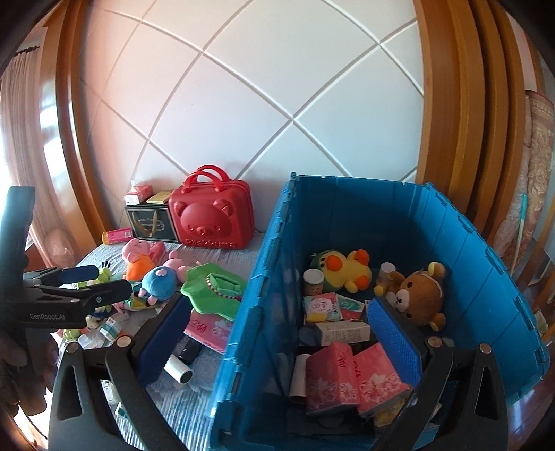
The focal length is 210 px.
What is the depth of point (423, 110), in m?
0.47
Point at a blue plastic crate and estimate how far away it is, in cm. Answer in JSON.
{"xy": [407, 224], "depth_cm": 55.4}
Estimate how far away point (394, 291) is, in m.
0.45
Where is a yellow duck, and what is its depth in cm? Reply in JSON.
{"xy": [349, 271], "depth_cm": 55.7}
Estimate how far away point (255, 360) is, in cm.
16.9
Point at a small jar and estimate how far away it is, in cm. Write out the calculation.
Position in the image: (313, 278)
Opposite edges: (313, 268), (313, 295)
Span in pixels = 295 - 268 = 27 px
Real span ≈ 6.7 cm
Depth = focal length * real span / span in pixels = 210 * 6.7 / 27 = 52.1 cm
